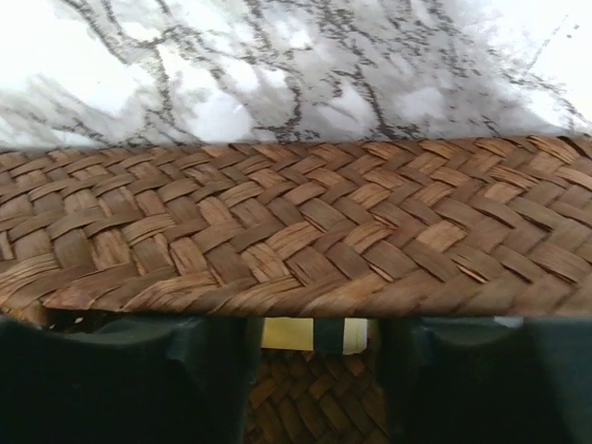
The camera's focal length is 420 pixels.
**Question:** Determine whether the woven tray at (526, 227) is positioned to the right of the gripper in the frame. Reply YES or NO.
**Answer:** YES

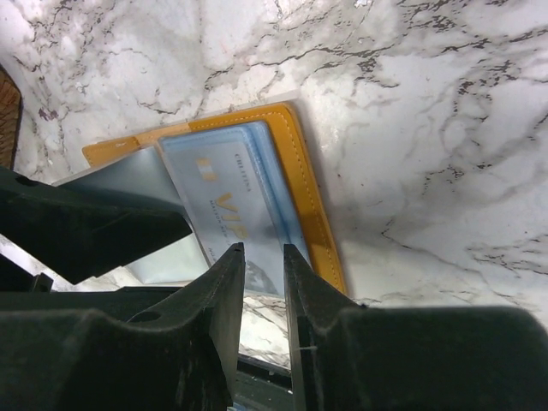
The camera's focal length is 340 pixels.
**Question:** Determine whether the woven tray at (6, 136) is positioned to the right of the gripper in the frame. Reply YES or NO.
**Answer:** NO

